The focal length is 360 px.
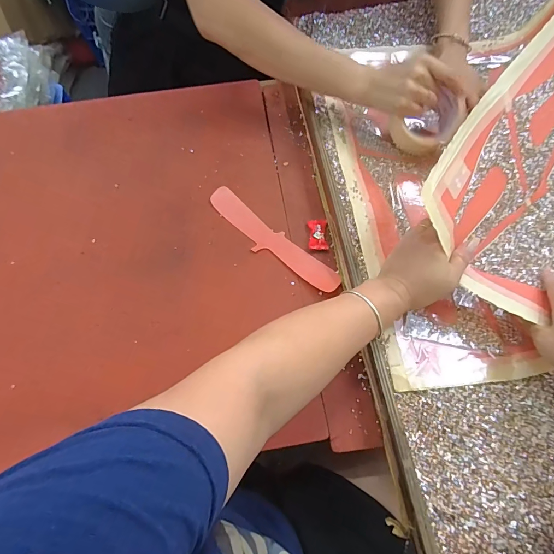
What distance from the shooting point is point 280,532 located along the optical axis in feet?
1.363

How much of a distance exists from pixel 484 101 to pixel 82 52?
6.212 ft

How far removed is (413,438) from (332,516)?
17.8 cm

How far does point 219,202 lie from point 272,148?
13.2 centimetres

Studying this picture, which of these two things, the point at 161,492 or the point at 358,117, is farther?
the point at 358,117

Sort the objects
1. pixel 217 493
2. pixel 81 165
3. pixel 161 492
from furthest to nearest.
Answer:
pixel 81 165 → pixel 217 493 → pixel 161 492

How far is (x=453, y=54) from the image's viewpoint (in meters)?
0.591

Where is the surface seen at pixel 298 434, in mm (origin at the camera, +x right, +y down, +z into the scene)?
(24, 175, 397)

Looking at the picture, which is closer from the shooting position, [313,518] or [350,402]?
[350,402]

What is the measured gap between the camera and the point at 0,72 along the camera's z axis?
84.6 cm

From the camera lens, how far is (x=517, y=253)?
441 millimetres

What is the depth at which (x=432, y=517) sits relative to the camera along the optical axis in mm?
346

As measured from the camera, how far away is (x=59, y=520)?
13.1 cm

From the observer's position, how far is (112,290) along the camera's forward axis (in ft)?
1.557

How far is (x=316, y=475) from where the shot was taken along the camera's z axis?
1.593ft

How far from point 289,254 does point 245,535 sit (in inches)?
12.47

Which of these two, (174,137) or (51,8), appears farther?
(51,8)

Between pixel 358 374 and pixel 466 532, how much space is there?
0.574 feet

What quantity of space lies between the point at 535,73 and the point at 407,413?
44.2cm

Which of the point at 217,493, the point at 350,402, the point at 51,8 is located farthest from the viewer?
the point at 51,8

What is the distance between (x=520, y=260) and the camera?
433mm

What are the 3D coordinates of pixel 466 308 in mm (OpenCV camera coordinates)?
(235, 40, 440)

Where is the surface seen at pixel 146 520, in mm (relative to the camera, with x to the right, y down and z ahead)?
(-57, 107, 158)
